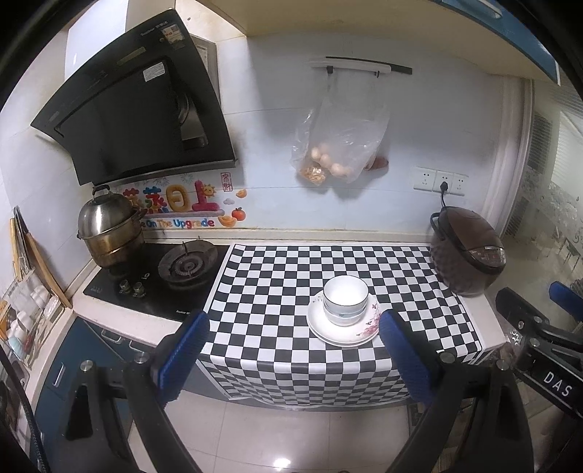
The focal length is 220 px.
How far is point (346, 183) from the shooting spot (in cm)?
78.2

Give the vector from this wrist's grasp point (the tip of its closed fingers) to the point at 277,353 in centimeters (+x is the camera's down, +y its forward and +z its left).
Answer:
(24.4, 39.7, 3.8)

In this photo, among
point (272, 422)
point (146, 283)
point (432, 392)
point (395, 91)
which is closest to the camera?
point (432, 392)

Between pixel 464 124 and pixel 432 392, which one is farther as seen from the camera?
pixel 464 124

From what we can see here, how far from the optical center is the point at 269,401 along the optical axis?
0.67m

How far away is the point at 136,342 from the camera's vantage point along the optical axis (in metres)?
0.56

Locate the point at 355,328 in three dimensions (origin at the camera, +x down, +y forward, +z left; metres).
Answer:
(0.215, 0.538, -0.163)

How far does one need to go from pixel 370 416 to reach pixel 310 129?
1.36m

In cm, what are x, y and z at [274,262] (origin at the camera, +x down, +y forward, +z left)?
(6.4, 82.2, 6.6)

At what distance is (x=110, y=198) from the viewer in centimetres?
68.0

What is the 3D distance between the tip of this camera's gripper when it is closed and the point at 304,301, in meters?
0.56

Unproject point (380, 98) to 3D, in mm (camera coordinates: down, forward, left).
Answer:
(-463, 553, -275)

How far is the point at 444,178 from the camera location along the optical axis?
70.1 centimetres

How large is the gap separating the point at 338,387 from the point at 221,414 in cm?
85.1

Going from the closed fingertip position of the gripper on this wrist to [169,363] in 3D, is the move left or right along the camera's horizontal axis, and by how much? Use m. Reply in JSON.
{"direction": "left", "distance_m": 0.052}

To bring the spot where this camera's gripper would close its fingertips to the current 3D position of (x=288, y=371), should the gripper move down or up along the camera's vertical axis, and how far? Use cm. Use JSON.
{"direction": "down", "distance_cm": 28.2}

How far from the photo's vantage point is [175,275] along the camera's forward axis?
2.413 ft

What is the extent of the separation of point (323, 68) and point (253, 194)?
1.746 ft

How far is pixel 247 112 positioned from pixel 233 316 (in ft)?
2.17

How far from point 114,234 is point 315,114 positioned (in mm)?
830

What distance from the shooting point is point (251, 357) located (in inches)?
20.34

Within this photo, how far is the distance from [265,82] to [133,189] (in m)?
0.78

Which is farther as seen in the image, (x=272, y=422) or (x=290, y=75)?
(x=272, y=422)

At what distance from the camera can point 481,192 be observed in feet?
2.29

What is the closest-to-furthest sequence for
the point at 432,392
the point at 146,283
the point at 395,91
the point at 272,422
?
the point at 432,392 < the point at 395,91 < the point at 146,283 < the point at 272,422

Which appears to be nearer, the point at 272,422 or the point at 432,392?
the point at 432,392

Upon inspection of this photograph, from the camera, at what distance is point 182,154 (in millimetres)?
524
